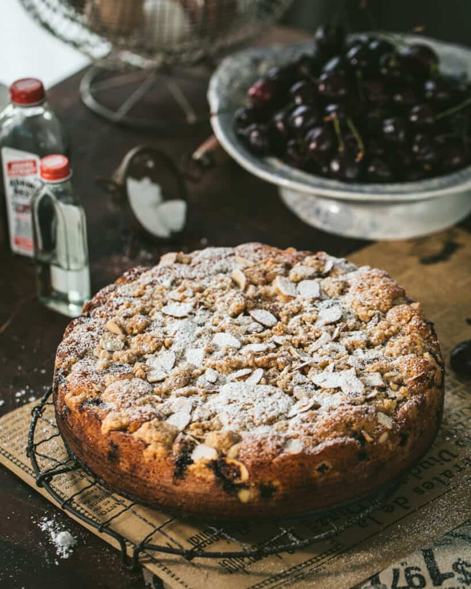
Prompt: Is the bottle with red cap at (59,240) more than 7 centimetres wide, edge to edge? (yes/no)
Response: No

Prompt: Real size comparison: the cherry crumb cake at (248,382) versus the metal stand base. Which is bigger?
Response: The cherry crumb cake

Prompt: Depth estimate for the metal stand base, please. Roughly is fine. Spell it out.
Response: One hundred twenty centimetres

Prompt: Whats the length of the bottle with red cap at (59,240)
Roughly is fine. Spell it out.
Response: Twelve centimetres

Prompt: Find the distance between the cherry crumb cake at (248,382) and the camera. Roughly is fine. Spell it out.
Response: Seventy-eight centimetres

